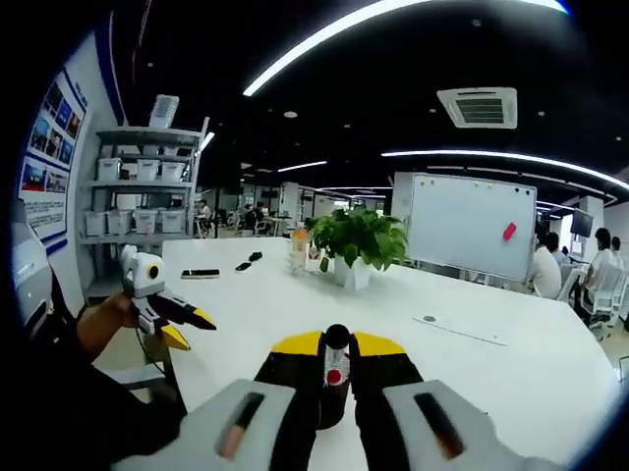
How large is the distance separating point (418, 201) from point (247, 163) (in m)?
5.197

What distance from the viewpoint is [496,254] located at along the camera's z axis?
98.4cm

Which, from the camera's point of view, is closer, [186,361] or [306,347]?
[306,347]

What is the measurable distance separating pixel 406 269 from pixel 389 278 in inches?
10.26

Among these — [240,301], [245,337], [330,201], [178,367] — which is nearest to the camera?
[178,367]

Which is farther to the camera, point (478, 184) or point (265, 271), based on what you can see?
point (478, 184)

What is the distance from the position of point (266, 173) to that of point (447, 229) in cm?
533.7

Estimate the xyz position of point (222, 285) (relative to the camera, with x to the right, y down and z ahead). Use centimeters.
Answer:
(-37.7, 15.9, 64.8)

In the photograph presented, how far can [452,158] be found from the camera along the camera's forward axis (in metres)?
3.709

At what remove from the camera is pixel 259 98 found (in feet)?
8.210

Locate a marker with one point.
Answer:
(335, 365)

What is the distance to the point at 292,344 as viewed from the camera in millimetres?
84

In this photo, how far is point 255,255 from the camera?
3.619ft

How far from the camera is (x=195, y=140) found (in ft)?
6.136

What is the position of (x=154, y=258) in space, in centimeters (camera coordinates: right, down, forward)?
(-28.9, 3.1, 25.1)

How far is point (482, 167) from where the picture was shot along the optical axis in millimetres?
3595

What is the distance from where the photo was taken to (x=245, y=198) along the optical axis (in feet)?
18.197

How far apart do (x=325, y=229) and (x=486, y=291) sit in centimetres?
80.7
